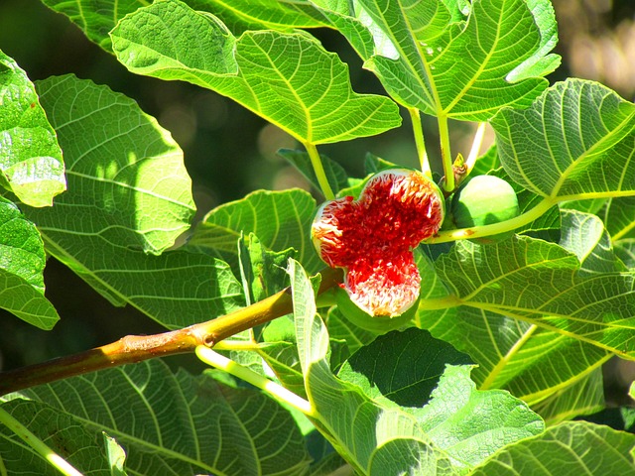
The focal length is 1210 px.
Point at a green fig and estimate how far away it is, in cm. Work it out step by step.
Position in the image: (484, 205)
Opposite edges: (451, 210), (517, 200)
Span in pixels = √((517 - 451)² + (210 - 200)²) = 67 px
Actual span ≈ 2.8 cm
Distance from the camera = focal length · actual span / span in pixels = 1210 · 2.8 / 67 = 50.6 cm
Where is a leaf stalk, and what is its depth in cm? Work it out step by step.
Position in the image: (255, 380)
Opposite edges: (196, 348), (317, 415)
Span in pixels = √((317 - 196)² + (415 - 348)²) = 138 px
Actual span ≈ 5.9 cm
Distance from the camera = focal length · actual span / span in pixels = 1210 · 5.9 / 138 = 51.7 cm
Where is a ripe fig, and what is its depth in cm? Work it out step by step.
Position in the image: (379, 238)
Opposite edges: (357, 305), (403, 169)
Span in pixels = √((403 - 357)² + (305 - 169)²) = 144 px
Actual span ≈ 6.3 cm
Distance from the camera = focal length · actual span / span in pixels = 1210 · 6.3 / 144 = 52.9 cm
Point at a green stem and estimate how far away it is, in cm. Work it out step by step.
Position in the image: (493, 226)
Opposite edges: (425, 242), (555, 203)
Span in pixels = √((555 - 425)² + (242 - 203)²) = 136 px
Actual span ≈ 5.9 cm
Distance from the camera = focal length · actual span / span in pixels = 1210 · 5.9 / 136 = 52.5 cm
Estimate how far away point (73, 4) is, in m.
0.613
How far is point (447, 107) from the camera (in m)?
0.548
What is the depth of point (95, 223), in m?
0.598
